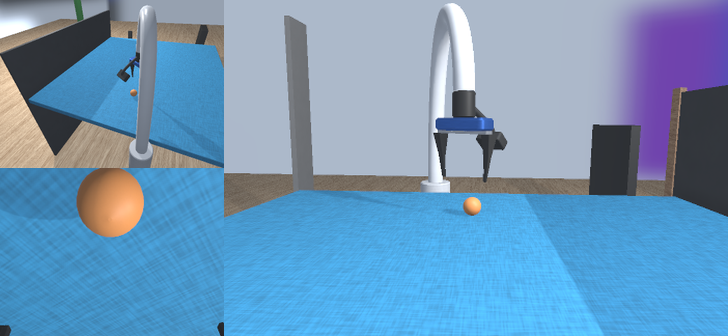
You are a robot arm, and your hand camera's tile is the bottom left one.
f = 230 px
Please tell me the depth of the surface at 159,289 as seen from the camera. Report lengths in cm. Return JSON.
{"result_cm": 21.0}
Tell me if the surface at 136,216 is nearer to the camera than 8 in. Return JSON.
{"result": true}
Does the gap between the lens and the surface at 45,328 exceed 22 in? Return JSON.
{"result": false}
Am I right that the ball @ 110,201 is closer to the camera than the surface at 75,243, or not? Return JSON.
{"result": true}
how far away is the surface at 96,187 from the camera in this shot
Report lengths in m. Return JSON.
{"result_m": 0.121}
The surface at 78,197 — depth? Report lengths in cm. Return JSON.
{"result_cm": 13.1}
